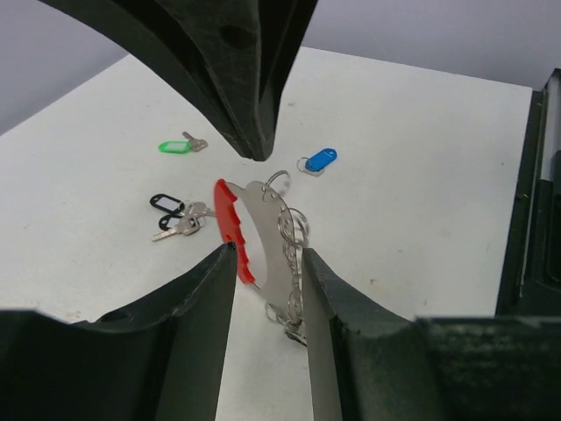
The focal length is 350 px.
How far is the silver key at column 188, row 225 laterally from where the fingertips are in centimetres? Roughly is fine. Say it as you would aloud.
ten centimetres left

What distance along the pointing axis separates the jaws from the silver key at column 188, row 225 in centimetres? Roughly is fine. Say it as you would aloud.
fifteen centimetres

